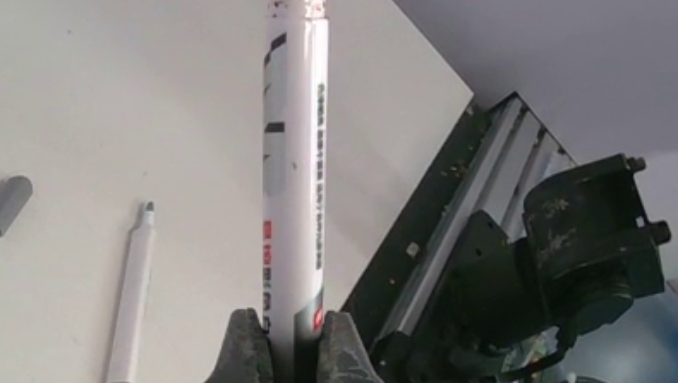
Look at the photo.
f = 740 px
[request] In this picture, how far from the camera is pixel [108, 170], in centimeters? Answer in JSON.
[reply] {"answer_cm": 39.1}
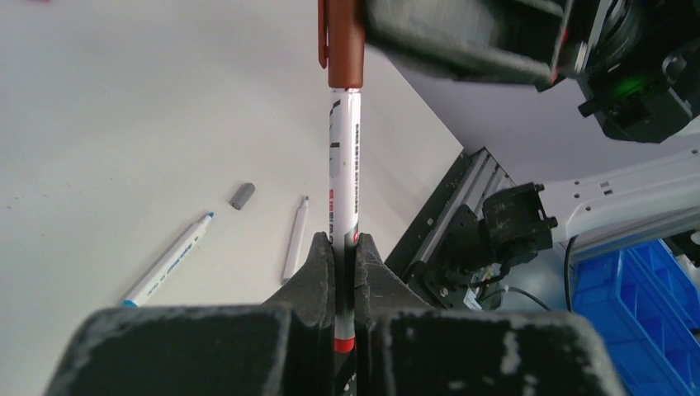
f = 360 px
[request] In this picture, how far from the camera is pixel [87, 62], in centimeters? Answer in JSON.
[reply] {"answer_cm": 34.4}
